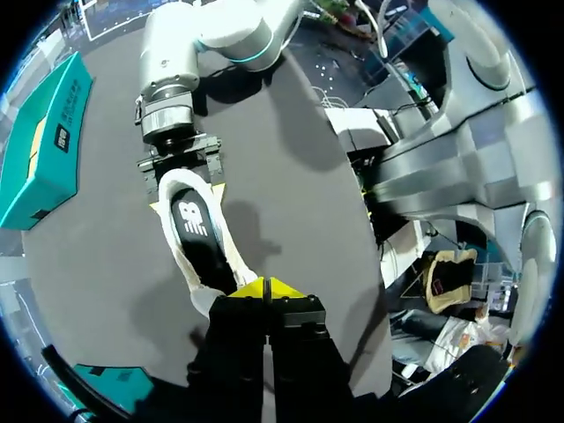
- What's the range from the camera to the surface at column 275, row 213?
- 0.340 m.
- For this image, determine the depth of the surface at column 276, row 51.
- 0.256 m.
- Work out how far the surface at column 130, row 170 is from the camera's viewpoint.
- 0.270 m.
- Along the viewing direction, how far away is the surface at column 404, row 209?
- 0.602 m.
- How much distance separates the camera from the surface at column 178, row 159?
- 0.292 m.
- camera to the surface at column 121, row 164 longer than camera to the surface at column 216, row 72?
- No.
